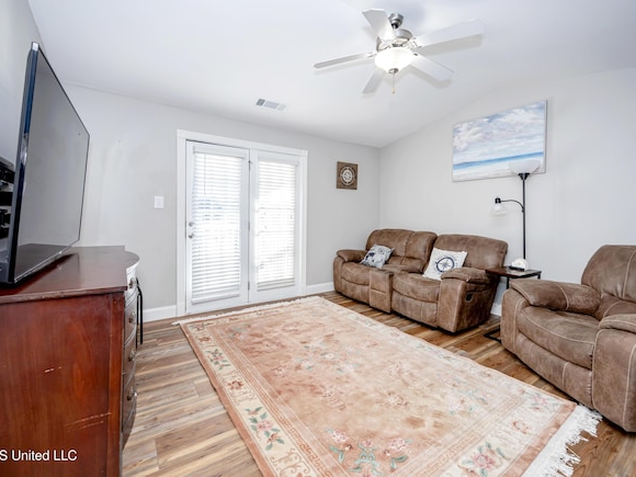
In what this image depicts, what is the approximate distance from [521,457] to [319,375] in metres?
1.26

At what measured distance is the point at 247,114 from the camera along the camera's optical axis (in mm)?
3596

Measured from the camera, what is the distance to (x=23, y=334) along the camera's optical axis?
2.99 ft

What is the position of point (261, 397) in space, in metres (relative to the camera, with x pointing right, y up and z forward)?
(-0.36, -1.03, 1.93)

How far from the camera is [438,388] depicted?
1991 millimetres

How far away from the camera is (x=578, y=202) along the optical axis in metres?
2.85

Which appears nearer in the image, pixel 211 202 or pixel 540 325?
pixel 540 325

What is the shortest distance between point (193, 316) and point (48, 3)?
287 centimetres

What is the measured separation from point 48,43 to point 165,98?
946 mm

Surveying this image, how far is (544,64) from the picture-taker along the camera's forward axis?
2739mm

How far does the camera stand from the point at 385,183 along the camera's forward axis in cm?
504

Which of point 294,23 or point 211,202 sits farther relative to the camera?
point 211,202

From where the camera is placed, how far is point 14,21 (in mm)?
1708

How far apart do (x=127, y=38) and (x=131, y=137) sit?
41.6 inches

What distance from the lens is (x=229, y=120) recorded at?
3.69m

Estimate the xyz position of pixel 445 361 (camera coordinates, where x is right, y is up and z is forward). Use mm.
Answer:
(1052, -1006, 2371)

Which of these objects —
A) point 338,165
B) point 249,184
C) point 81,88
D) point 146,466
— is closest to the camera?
point 146,466

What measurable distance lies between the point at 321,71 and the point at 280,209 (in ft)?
6.08

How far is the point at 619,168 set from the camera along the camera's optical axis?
2592 millimetres

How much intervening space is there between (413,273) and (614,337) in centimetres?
217

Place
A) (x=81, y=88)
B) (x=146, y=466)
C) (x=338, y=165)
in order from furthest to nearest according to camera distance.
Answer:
(x=338, y=165) → (x=81, y=88) → (x=146, y=466)

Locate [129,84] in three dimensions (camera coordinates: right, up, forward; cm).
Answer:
(-180, 148, 291)

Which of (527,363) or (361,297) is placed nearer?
(527,363)
